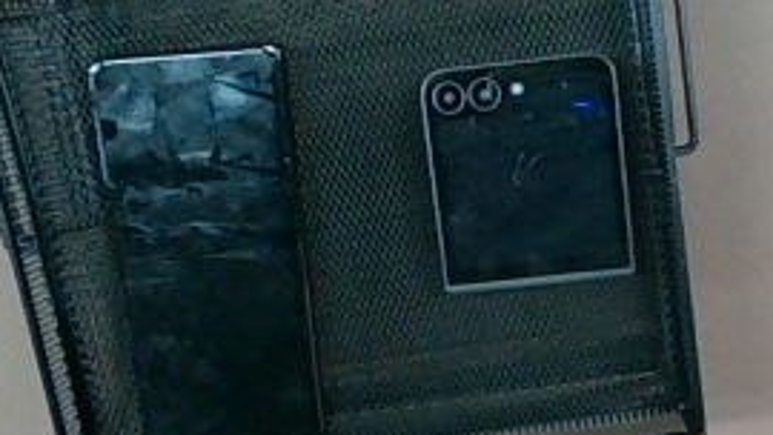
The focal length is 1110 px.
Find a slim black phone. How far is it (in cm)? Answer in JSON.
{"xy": [193, 124], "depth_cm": 40.6}
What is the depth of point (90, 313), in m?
0.446
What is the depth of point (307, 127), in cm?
41.4
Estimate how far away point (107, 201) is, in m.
0.413
